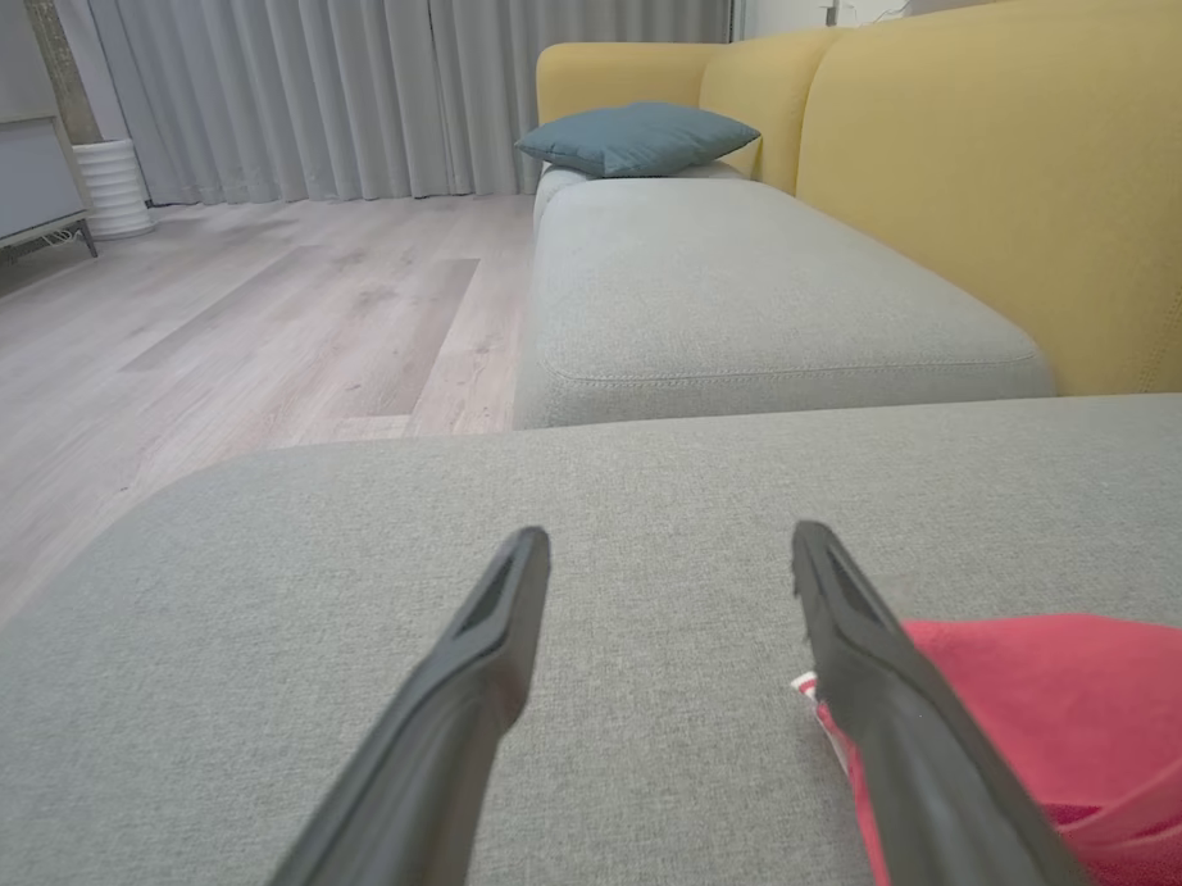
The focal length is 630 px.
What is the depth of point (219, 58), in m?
2.873
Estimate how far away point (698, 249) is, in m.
0.838
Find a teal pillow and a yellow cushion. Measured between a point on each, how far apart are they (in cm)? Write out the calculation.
Teal pillow: at (648, 139), depth ≈ 151.4 cm
Yellow cushion: at (1177, 171), depth ≈ 54.3 cm
Difference across the image ≈ 76.1 cm
Depth difference = 151.4 - 54.3 = 97.1 cm
Straight-line distance = √(difference across the image² + depth difference²) = √(76.1² + 97.1²) = 123.4 cm
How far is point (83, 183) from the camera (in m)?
2.212
